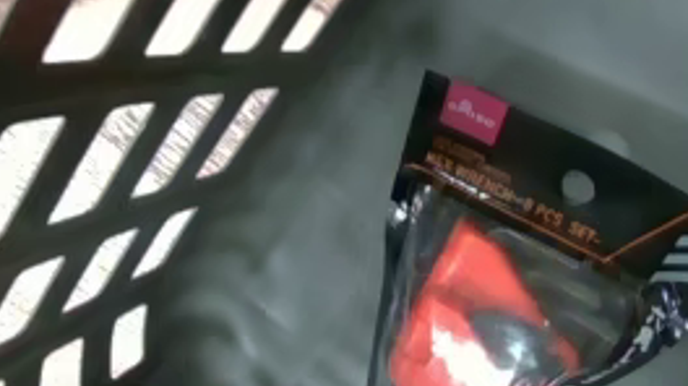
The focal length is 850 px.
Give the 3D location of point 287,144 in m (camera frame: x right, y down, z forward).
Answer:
(-0.013, -0.012, 0.212)

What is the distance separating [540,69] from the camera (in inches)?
7.54

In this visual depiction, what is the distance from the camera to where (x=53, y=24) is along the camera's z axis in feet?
0.372

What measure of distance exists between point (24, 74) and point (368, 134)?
103 mm

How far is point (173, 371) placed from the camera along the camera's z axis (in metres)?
0.233

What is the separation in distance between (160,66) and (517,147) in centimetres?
7.9

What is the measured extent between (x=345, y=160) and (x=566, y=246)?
0.058 metres

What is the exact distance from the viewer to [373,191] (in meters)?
0.213

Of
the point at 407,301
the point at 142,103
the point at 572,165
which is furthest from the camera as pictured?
the point at 407,301

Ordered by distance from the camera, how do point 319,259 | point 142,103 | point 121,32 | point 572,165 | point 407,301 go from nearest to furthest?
1. point 121,32
2. point 142,103
3. point 572,165
4. point 407,301
5. point 319,259

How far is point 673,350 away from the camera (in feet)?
0.649

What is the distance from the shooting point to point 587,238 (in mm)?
188

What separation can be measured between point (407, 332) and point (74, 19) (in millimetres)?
111

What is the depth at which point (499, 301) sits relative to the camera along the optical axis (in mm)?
194

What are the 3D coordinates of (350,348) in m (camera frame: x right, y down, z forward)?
(0.003, 0.041, 0.226)

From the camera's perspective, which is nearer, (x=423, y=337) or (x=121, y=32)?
(x=121, y=32)

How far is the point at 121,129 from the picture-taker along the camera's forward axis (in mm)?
149

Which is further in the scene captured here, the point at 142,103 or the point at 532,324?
the point at 532,324

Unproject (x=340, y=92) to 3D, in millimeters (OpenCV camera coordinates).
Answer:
(0, -24, 206)

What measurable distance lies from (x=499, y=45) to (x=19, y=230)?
0.107 meters

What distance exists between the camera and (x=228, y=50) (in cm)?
15.9

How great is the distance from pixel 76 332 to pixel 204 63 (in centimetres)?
7.5
